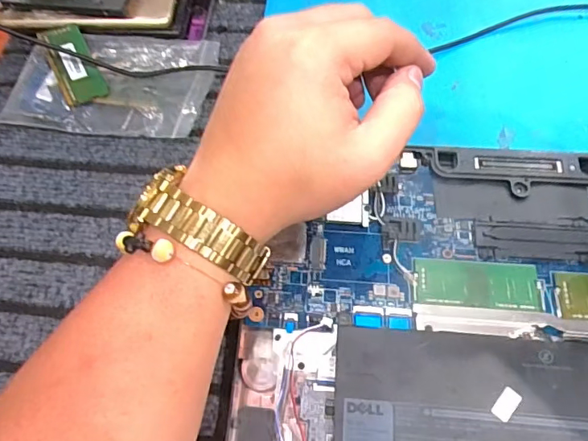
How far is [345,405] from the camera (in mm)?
256

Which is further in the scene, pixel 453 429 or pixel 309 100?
pixel 453 429

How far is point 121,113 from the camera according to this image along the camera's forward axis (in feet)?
1.171

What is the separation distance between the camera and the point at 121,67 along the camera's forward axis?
37.5 cm

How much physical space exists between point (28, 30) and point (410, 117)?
0.315 metres

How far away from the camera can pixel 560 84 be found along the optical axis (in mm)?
371

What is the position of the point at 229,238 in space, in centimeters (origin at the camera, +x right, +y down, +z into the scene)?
(-3.0, 0.9, 22.9)

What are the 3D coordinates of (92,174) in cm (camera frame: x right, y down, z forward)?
(-14.6, -3.3, 34.9)

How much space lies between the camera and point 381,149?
0.232 meters

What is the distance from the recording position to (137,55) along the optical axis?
37.9cm

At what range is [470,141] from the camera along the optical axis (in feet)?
1.142

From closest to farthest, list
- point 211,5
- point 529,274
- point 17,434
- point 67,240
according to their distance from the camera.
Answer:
point 17,434, point 529,274, point 67,240, point 211,5

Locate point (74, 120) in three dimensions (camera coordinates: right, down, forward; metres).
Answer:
(-0.160, -0.073, 0.352)

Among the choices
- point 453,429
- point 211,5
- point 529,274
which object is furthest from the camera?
point 211,5

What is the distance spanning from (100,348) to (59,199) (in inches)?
6.74

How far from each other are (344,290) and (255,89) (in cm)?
12.9

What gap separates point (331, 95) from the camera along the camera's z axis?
0.217m

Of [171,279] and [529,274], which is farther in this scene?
[529,274]

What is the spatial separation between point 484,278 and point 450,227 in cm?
3.7

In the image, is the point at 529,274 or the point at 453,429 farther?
the point at 529,274

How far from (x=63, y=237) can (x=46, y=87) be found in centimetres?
12.1

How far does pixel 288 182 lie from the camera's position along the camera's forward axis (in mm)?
223

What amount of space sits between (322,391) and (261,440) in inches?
1.63
